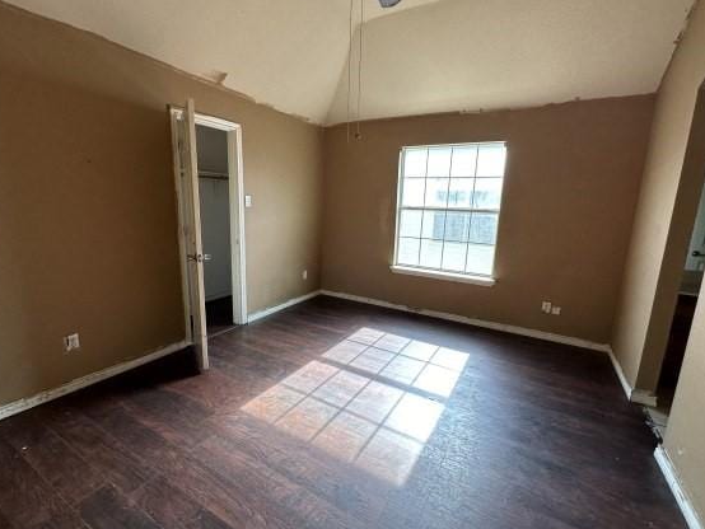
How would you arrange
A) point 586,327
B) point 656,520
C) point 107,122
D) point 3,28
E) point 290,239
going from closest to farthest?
point 656,520 < point 3,28 < point 107,122 < point 586,327 < point 290,239

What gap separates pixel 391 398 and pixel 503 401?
31.8 inches

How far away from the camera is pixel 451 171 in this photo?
151 inches

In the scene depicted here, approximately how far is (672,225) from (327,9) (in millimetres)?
3012

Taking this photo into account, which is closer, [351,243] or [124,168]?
[124,168]

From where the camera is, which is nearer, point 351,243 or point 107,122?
point 107,122

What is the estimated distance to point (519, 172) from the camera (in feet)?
11.2

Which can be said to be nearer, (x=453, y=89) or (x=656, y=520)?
(x=656, y=520)

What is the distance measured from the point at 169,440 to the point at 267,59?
10.1ft

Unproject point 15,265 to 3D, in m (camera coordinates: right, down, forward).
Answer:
(-2.03, 0.00, 1.96)

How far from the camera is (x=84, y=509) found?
1441mm

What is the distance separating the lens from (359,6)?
9.18ft

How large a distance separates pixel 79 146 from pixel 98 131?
0.55 ft

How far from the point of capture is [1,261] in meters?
1.90

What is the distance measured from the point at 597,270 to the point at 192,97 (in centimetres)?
401

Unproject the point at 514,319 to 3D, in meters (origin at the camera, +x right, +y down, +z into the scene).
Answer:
(1.77, 0.60, 3.64)

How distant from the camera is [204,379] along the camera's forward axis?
2.52m

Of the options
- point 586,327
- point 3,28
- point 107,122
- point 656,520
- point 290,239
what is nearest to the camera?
point 656,520

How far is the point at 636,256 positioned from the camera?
277cm

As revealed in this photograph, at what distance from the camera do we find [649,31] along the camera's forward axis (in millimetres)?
2442

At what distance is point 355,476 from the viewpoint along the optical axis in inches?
66.4

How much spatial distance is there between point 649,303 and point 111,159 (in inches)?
154

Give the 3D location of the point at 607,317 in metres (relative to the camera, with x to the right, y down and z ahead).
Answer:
(2.45, 0.51, 3.22)
